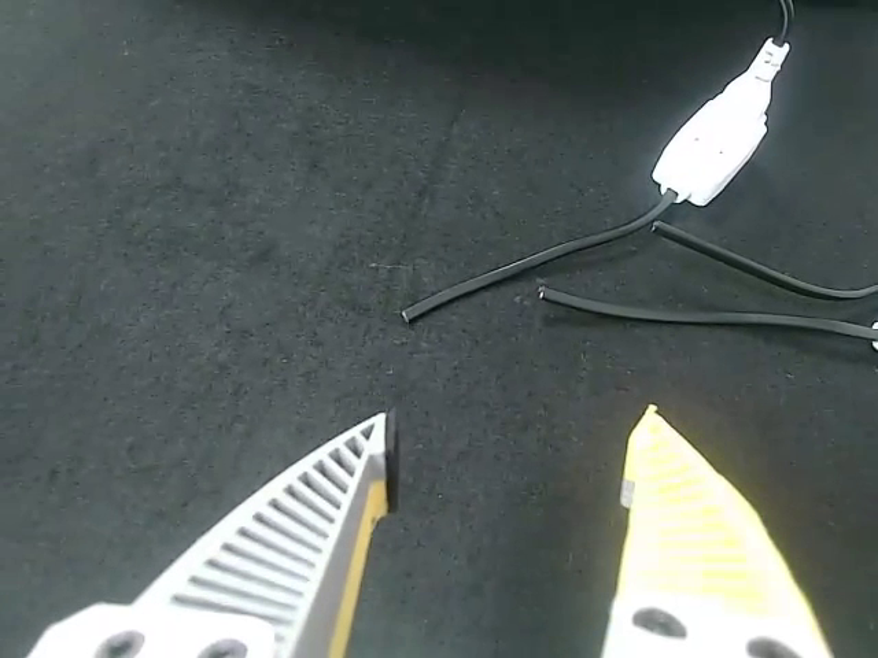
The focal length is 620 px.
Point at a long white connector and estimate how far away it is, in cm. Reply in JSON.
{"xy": [718, 140], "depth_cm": 26.4}
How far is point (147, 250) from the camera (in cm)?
24.6
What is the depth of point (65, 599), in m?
0.184
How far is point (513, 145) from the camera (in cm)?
28.4
